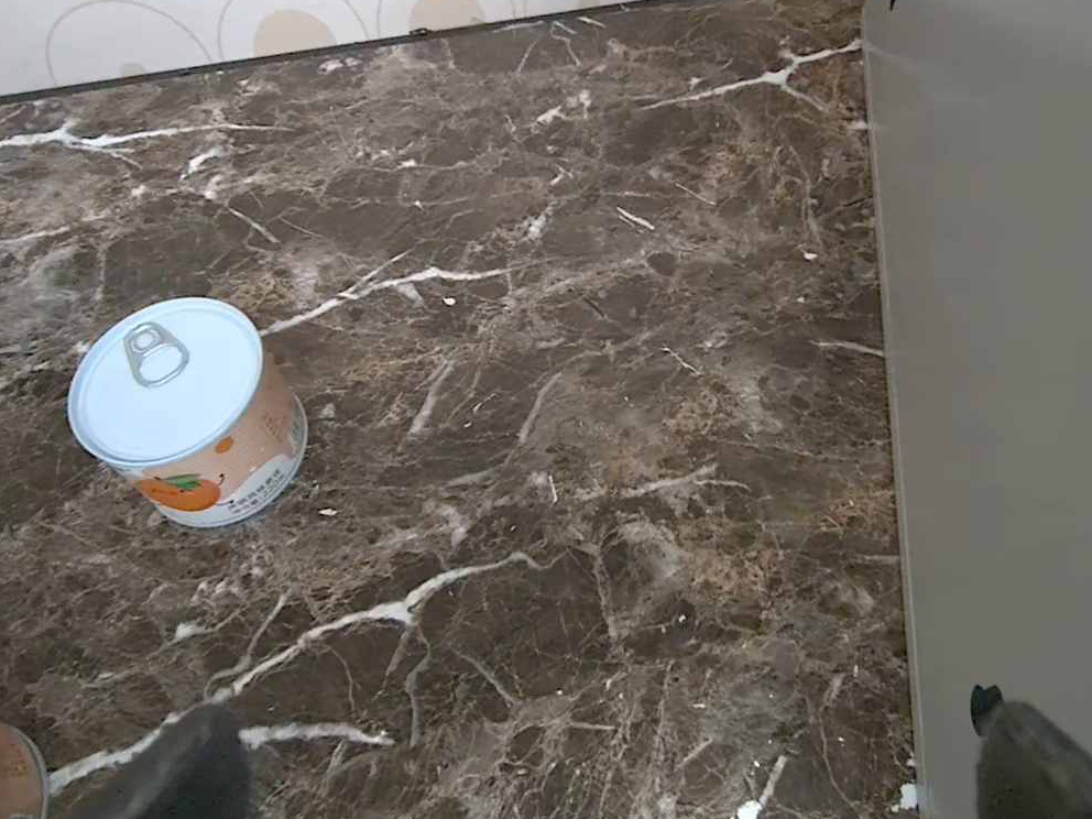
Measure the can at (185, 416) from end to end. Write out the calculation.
Real size ≈ 9.5 cm
Opposite edges: (127, 317), (244, 516)
Apparent size = √((244 − 127)² + (516 − 317)²) = 231 px
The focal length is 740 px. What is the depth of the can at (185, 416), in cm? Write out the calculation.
Distance = focal length × real size ÷ apparent size = 740 × 9.5 ÷ 231 = 30.4 cm
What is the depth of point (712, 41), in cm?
53.3
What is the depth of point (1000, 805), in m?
0.09
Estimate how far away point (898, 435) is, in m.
0.36
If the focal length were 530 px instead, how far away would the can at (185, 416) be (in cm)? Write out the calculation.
Distance = focal length × real size ÷ apparent size = 530 × 9.5 ÷ 231 = 21.8 cm
